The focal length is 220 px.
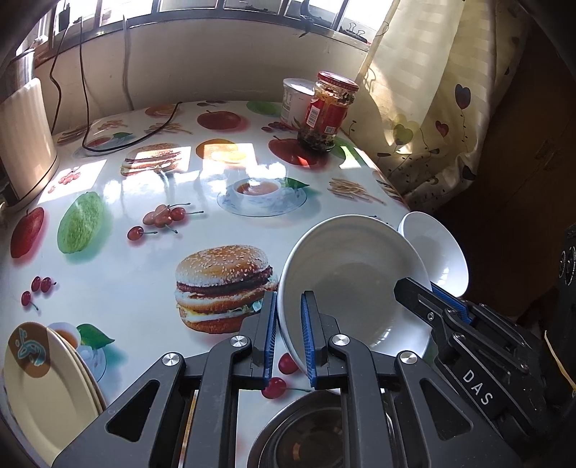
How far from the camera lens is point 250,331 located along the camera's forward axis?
85 mm

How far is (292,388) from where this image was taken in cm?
15.1

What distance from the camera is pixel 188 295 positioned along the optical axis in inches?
6.80

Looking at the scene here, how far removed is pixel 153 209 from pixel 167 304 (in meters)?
0.110

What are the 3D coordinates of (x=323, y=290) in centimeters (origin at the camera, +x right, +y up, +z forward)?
(2.4, -3.2, 14.3)

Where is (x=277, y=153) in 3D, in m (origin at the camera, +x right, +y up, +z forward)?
(-0.015, 0.136, 0.320)

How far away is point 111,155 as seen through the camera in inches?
9.41

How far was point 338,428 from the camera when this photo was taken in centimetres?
13.2

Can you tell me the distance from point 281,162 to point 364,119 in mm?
292

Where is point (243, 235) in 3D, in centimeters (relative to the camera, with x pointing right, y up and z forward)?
(-4.4, 0.6, 22.1)

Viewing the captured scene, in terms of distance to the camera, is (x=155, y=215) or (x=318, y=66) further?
(x=318, y=66)

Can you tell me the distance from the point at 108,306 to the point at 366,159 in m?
0.447

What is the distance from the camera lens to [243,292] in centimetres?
18.8

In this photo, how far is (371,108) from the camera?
0.421 m

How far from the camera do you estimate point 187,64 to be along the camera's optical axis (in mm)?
322

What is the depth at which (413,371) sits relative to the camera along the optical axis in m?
0.055

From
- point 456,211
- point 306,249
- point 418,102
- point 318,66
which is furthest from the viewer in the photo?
point 456,211

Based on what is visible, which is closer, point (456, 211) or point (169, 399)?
point (169, 399)

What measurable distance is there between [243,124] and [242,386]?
39.8 cm

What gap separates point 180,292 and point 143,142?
10.22 inches

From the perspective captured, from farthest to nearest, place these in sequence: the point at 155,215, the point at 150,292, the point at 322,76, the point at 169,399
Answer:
1. the point at 322,76
2. the point at 155,215
3. the point at 150,292
4. the point at 169,399

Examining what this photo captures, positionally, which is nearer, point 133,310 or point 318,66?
point 133,310

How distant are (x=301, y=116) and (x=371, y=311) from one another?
1.111 ft
